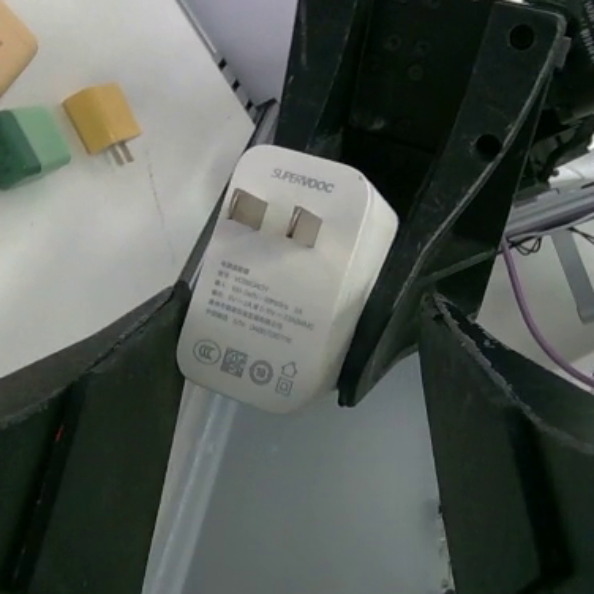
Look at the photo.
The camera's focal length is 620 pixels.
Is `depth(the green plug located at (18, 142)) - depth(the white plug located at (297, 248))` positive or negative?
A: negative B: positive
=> B
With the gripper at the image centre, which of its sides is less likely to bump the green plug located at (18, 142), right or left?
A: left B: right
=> B
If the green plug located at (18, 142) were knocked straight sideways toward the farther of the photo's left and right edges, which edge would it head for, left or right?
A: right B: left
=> A
